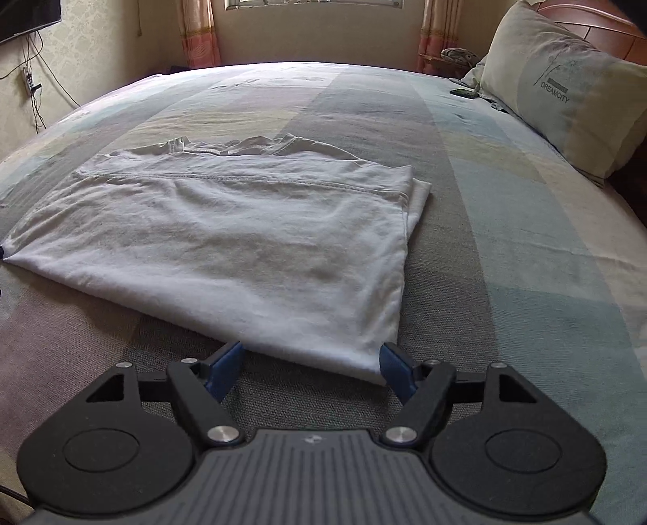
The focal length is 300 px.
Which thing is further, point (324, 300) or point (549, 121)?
point (549, 121)

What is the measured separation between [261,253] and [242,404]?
0.113m

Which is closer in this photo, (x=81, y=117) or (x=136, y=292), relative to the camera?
(x=136, y=292)

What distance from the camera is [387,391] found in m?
0.152

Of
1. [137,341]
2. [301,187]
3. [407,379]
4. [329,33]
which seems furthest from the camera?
[329,33]

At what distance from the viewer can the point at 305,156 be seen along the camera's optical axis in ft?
1.099

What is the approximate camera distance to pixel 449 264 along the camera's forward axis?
219mm

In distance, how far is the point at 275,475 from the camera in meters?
0.046

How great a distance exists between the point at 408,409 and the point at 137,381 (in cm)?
7.6

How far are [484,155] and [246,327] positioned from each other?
1.394ft

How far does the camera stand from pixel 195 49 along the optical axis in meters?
1.884

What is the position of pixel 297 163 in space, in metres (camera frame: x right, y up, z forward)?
(-0.017, 0.126, 0.319)

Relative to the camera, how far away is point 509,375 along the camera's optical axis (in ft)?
0.246

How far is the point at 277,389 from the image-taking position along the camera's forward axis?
15.4 centimetres

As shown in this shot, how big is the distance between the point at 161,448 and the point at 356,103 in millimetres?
613

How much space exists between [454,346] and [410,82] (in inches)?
38.19

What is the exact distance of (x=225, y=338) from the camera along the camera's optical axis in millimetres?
170

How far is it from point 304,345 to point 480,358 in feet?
0.363

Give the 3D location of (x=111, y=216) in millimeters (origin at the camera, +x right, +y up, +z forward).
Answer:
(-215, 65, 266)

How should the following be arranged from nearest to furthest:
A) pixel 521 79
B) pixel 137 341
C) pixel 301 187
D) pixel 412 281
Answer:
1. pixel 137 341
2. pixel 412 281
3. pixel 301 187
4. pixel 521 79

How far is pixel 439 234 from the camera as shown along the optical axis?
0.243m

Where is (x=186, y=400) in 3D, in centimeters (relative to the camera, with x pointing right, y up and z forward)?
(-3.3, -3.2, 6.9)

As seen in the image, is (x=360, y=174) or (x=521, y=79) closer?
(x=360, y=174)
